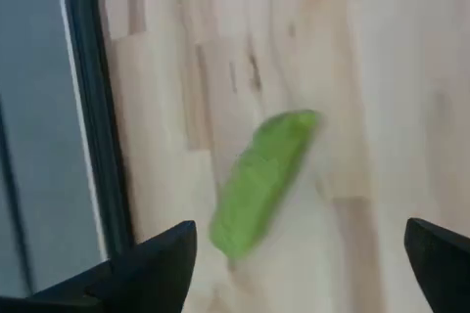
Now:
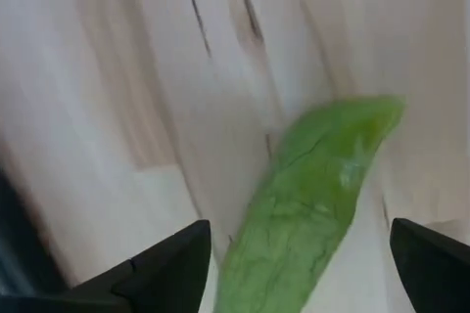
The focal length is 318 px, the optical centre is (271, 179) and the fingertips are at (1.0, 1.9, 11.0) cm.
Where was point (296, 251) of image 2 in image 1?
[255, 182]
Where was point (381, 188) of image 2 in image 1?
[318, 174]
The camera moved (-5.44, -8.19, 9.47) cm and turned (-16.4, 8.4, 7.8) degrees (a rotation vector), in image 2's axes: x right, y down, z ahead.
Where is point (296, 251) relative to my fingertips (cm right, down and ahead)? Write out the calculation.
In image 1: (255, 182)
Lens distortion: small
With the camera's turn undone = (255, 182) rotated by (16.4, -8.4, -7.8) degrees = (200, 94)
Parallax in y = 94 − 251 = -157 px
Pixels from centre = 94 − 179 = -85 px
Depth = (focal length × move down − pixels from centre × move ahead) / parallax = (318 × (-8.19) − (-85) × 9.47) / (-157) = (-2604.42 − (-804.95)) / (-157) = -1799.47 / (-157) = 11.5 cm
Right of the camera = (x − centre x) × depth / focal length = (296 − 271) × 11.5 / 318 = 0.9 cm
Down from the camera = (y − centre y) × depth / focal length = (251 − 179) × 11.5 / 318 = 2.6 cm
From the fingertips = (right, down, depth) − fingertips = (0.9, 2.6, 11.5) − (1.0, 1.9, 11.0) = (-0.1, 0.7, 0.5) cm
If I closed now, would that point be between the fingertips? yes
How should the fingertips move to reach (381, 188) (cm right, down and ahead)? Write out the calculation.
In image 1: (318, 174)
Lens distortion: small
With the camera's turn undone = (318, 174) rotated by (16.4, -8.4, -7.8) degrees = (264, 77)
Parallax in x = 264 − 381 = -117 px
Pixels from centre = 264 − 271 = -7 px
Depth = (focal length × move right − pixels from centre × move ahead) / parallax = (318 × (-5.44) − (-7) × 9.47) / (-117) = (-1729.92 − (-66.29)) / (-117) = -1663.63 / (-117) = 14.2 cm
Right of the camera = (x − centre x) × depth / focal length = (381 − 271) × 14.2 / 318 = 4.9 cm
Down from the camera = (y − centre y) × depth / focal length = (188 − 179) × 14.2 / 318 = 0.4 cm
From the fingertips = (right, down, depth) − fingertips = (4.9, 0.4, 14.2) − (1.0, 1.9, 11.0) = (3.9, -1.5, 3.2) cm
If I closed now, would that point be between the fingertips? no
